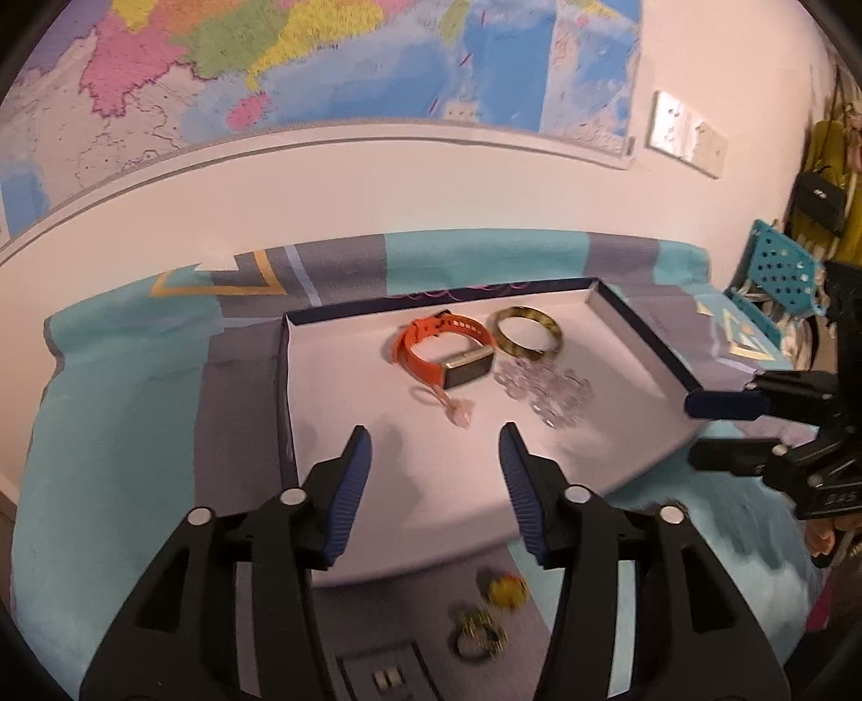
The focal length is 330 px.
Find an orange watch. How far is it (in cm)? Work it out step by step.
Pixel: (468, 366)
Endpoints: (404, 329), (489, 371)
Size in the image = sqrt((489 - 404)^2 + (371 - 329)^2) = 95 px
Real size ≈ 6.7 cm
Distance from the camera = focal length * real size / size in the image = 330 * 6.7 / 95 = 23.3 cm
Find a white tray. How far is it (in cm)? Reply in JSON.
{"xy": [435, 500], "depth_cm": 16.8}
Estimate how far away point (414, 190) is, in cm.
28.9
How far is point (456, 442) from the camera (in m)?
0.196
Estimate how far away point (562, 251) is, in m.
0.363
